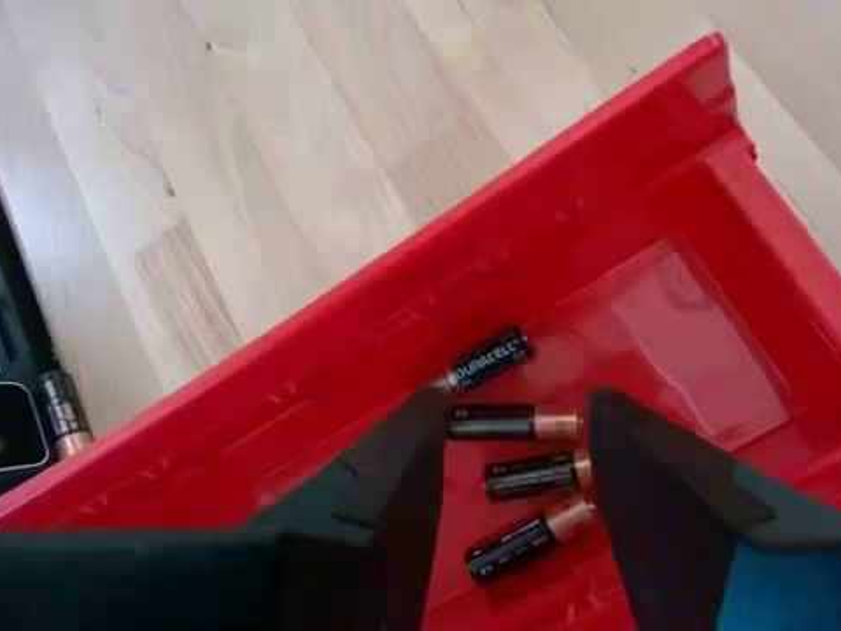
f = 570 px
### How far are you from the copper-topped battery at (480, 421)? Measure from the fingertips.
9.9cm

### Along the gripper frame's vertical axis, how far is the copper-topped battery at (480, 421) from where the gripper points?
5.3cm down

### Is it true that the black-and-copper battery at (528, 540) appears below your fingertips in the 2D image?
yes

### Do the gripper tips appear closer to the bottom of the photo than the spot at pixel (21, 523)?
no

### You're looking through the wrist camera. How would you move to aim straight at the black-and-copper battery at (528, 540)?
1.0cm right / 8.8cm down

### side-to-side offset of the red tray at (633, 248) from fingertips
4.9cm right

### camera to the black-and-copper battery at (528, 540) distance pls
19.9cm

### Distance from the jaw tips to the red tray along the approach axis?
10.7cm

